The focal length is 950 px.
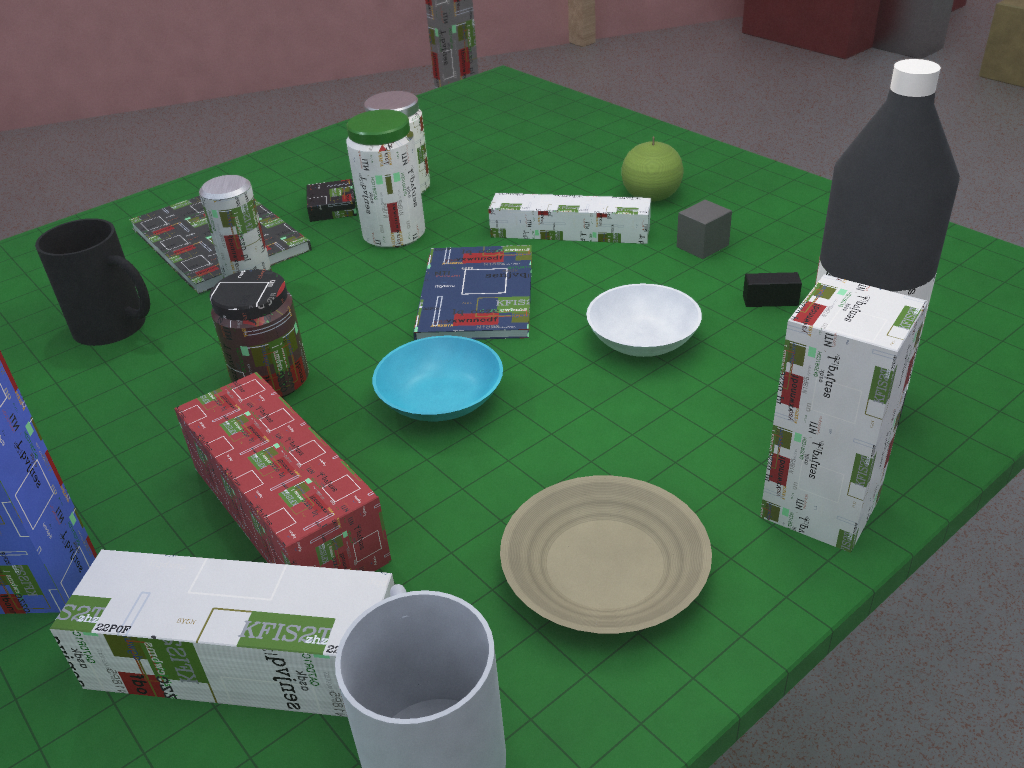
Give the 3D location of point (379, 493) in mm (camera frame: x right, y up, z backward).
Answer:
(-112, -92, -801)

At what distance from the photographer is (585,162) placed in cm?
129.3

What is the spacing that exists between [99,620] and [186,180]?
0.844 m

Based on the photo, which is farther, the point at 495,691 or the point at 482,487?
the point at 482,487

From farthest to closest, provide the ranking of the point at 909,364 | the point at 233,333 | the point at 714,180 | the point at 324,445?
the point at 714,180, the point at 233,333, the point at 324,445, the point at 909,364

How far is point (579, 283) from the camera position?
1.047 metres

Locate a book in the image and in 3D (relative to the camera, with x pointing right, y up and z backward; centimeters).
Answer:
(476, 293), at (-3.8, 9.7, -102.2)

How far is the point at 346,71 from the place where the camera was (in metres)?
3.505

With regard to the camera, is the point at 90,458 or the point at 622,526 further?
the point at 90,458

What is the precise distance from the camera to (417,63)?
3.561m

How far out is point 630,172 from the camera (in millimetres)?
1156

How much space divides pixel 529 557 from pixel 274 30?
3.091 m

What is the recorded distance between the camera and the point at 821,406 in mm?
661

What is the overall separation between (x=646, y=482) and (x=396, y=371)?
10.92 inches

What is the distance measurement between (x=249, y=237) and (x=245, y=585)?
0.478m

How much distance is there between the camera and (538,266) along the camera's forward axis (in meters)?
1.081

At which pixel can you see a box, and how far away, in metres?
[282,480], 0.715 metres

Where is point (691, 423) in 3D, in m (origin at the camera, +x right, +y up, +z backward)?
(0.161, -0.035, -0.849)

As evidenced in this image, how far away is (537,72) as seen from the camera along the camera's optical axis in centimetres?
344.7
